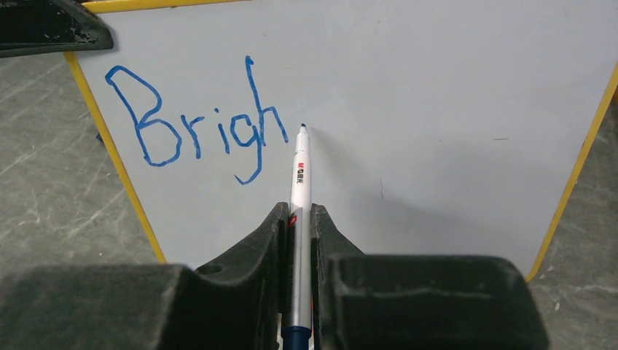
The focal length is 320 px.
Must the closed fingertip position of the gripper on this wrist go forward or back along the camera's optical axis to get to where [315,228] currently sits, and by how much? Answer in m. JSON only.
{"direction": "back", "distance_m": 0.037}

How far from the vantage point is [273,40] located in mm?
189

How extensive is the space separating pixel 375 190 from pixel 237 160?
0.351 ft

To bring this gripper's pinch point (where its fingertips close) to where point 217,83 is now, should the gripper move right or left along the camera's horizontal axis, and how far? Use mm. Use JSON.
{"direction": "left", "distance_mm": 56}

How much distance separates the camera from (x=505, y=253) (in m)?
0.288

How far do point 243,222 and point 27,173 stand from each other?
1.139 feet

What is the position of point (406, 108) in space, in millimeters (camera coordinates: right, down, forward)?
(62, -44, 213)

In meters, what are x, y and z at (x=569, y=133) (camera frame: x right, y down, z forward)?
(0.185, -0.029, 0.227)

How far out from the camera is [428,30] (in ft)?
0.617

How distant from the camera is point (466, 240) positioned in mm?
277

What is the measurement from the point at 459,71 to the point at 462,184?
89mm

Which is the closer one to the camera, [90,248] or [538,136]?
[538,136]

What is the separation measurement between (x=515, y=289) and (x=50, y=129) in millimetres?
550

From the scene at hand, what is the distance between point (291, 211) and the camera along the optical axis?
145 millimetres

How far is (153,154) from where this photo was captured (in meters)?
0.225

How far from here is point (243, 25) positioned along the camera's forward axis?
0.184 meters

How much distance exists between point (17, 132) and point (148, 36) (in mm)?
387

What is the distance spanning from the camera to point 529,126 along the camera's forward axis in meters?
0.223

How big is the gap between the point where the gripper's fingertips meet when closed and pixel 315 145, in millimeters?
85

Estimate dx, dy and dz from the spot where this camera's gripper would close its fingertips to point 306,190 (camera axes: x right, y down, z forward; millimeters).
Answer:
(2, -10, 4)

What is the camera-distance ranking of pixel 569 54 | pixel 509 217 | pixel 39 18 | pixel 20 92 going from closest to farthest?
pixel 39 18 < pixel 569 54 < pixel 509 217 < pixel 20 92

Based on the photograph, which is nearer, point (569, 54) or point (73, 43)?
point (73, 43)

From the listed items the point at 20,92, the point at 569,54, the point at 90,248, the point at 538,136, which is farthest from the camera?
the point at 20,92

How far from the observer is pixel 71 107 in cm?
43.5

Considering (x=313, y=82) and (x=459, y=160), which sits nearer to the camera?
(x=313, y=82)

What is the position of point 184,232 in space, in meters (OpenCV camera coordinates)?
(-0.108, 0.049, 0.260)
